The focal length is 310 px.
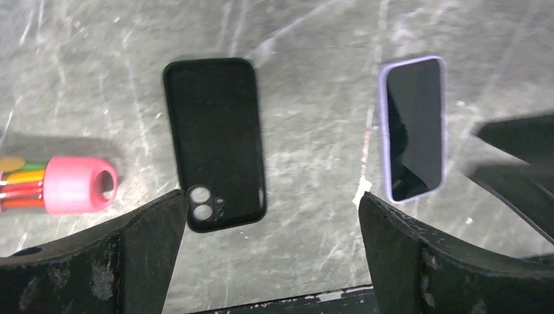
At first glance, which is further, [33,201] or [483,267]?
[33,201]

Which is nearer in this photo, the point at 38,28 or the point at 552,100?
the point at 38,28

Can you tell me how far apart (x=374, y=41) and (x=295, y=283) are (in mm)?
267

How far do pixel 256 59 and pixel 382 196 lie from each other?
203mm

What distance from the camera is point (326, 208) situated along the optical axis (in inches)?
12.86

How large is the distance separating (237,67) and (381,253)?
0.199 m

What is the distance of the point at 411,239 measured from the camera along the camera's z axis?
87mm

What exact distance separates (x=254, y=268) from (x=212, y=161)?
0.126 metres

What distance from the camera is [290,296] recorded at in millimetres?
344

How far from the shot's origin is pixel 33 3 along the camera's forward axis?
21.6 centimetres

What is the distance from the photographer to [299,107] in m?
0.289

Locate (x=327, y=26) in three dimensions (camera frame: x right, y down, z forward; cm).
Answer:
(4.6, -11.8, 27.7)

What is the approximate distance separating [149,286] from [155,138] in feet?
0.572

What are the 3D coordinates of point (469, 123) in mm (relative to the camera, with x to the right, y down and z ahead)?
(225, -39, 352)

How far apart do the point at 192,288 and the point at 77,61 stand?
225 millimetres

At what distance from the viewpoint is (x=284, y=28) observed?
267 millimetres

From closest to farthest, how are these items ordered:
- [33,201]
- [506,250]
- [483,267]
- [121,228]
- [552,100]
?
[483,267] < [121,228] < [33,201] < [552,100] < [506,250]

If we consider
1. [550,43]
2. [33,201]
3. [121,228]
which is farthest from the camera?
[550,43]

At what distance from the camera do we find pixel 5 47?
0.218 m

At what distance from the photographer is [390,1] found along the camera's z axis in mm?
288

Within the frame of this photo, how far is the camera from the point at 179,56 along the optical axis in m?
0.250

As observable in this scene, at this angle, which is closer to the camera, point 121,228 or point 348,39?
point 121,228

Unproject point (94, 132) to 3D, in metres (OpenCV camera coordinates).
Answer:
(-0.145, -0.020, 0.247)
